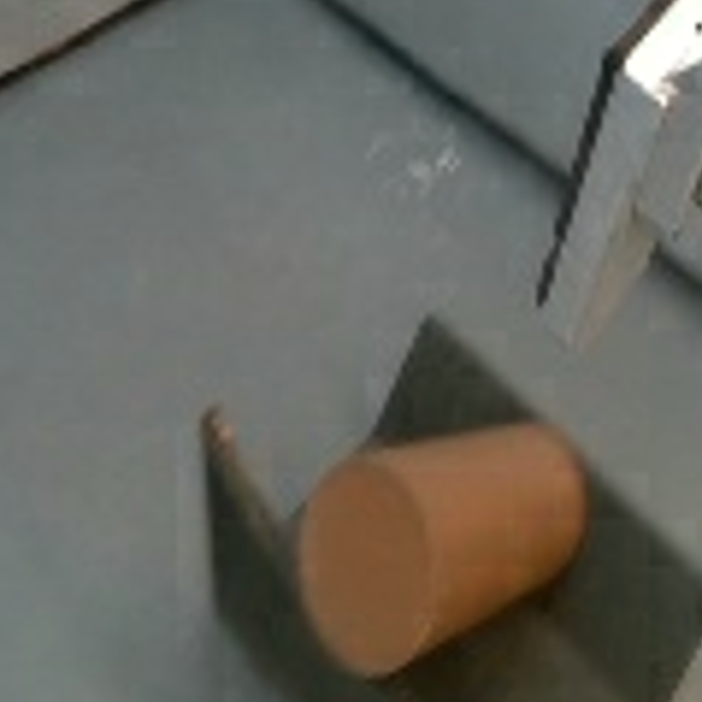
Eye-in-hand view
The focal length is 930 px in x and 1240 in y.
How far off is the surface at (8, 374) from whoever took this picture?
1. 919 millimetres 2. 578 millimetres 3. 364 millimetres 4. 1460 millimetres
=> 3
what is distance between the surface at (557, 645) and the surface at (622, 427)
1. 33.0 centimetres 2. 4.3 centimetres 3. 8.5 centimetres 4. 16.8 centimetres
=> 3
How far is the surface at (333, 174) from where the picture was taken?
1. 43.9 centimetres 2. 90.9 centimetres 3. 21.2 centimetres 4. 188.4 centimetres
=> 1
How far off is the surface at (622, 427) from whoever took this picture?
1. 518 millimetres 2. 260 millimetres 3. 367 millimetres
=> 3
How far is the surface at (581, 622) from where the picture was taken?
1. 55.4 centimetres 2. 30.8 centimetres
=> 2
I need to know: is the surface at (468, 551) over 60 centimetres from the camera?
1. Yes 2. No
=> 2
